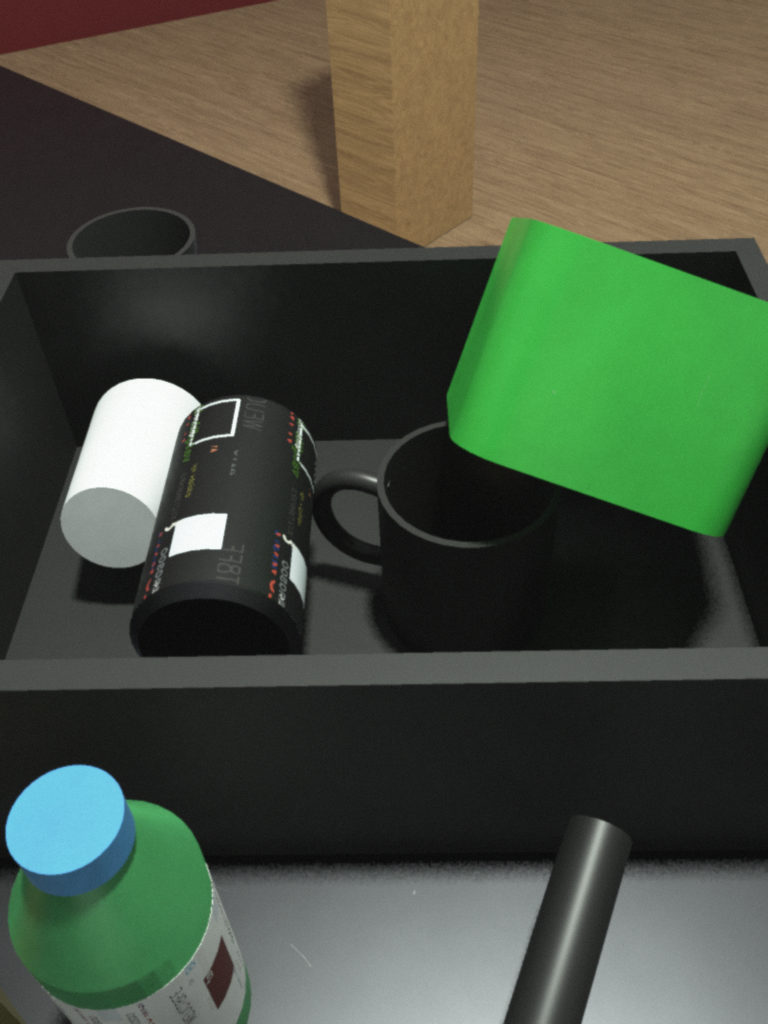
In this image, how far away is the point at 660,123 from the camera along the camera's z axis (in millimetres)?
2542

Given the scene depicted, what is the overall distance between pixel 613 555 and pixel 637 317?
0.180 m

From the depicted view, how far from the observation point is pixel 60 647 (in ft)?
1.525

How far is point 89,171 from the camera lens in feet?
2.680

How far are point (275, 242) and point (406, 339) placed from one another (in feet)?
0.850

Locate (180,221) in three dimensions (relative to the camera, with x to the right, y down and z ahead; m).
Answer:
(-0.118, -0.169, 0.562)

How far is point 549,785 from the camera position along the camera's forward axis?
1.146ft

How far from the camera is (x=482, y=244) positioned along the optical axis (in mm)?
2155

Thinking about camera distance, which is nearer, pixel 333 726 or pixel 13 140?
pixel 333 726

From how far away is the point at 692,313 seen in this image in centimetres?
33.9

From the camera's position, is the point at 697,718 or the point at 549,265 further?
the point at 549,265

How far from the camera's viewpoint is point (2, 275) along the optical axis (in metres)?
0.481

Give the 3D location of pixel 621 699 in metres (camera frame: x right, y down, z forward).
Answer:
(0.076, 0.060, 0.309)

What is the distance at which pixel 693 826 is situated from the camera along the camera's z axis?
14.63 inches

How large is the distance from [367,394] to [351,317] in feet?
0.169

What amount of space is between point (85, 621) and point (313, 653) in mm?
116
